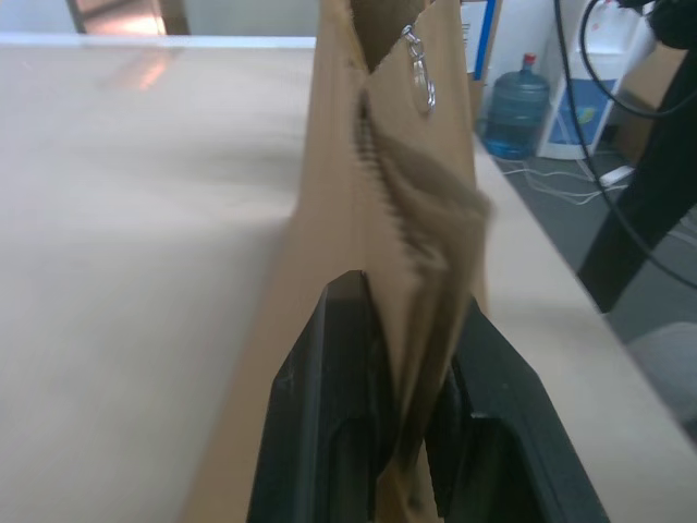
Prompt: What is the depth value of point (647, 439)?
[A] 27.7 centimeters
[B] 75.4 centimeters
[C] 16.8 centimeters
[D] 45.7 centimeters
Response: [C]

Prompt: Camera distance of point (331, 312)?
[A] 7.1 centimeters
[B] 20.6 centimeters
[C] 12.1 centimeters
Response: [A]

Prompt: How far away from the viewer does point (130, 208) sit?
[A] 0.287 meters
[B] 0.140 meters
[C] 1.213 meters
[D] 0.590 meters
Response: [A]

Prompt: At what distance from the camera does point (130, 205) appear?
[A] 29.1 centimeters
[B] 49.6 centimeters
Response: [A]

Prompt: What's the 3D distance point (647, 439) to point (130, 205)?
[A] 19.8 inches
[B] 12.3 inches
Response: [B]

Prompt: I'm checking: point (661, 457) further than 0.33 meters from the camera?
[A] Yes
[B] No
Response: [B]

